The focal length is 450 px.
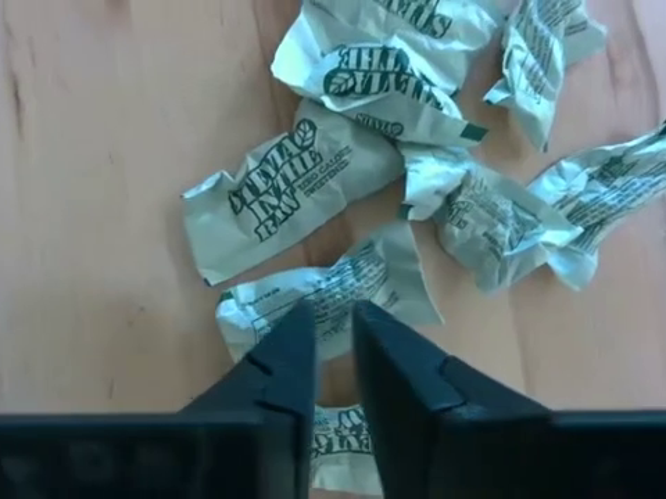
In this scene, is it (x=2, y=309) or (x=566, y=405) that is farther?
(x=566, y=405)

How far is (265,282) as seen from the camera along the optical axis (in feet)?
0.37

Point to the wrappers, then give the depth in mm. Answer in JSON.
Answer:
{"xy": [292, 182], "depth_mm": 115}

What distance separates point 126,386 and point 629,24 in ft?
0.57

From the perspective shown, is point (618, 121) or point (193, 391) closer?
point (193, 391)

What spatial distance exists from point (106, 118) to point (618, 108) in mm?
143

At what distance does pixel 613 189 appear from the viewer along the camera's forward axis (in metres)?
0.13

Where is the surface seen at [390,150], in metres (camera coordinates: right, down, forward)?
(0.015, -0.026, 0.119)

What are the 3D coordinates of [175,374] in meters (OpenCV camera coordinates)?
(-0.040, 0.032, 0.113)

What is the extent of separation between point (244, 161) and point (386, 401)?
0.06 meters

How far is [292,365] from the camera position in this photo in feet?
0.24

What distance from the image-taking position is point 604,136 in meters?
0.14

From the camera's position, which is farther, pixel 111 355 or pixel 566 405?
pixel 566 405

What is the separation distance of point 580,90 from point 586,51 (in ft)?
0.04

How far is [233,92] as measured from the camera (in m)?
0.12

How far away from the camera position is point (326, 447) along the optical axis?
0.11m

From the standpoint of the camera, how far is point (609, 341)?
13.4 centimetres

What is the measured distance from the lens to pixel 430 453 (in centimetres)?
6.5
